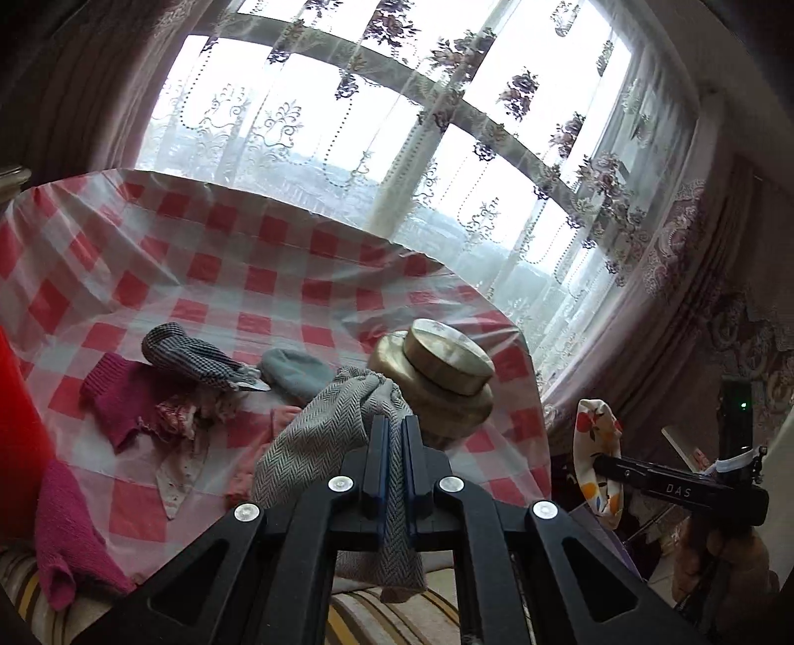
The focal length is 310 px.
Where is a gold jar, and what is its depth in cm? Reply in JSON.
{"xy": [442, 372], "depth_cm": 26.2}
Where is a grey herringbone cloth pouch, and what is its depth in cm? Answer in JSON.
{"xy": [335, 424], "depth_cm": 11.3}
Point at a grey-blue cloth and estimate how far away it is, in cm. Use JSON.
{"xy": [296, 372], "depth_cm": 37.8}
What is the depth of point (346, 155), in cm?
58.1
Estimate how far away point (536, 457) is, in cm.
46.1
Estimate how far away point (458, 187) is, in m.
0.73
